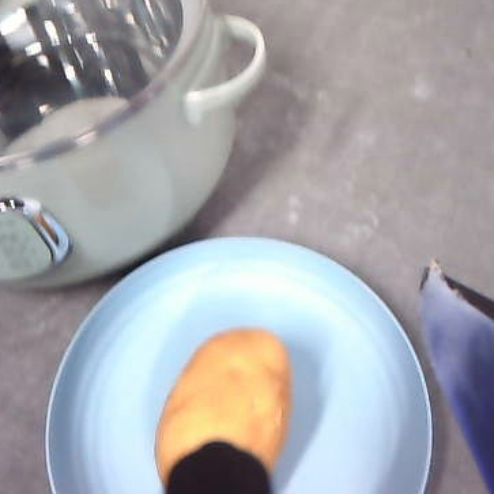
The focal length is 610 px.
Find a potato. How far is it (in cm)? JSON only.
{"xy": [225, 399], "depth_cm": 29.1}
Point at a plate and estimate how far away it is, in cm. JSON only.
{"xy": [346, 358], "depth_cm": 35.1}
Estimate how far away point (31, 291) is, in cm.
41.3
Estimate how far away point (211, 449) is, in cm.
27.9
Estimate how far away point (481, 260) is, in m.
0.381
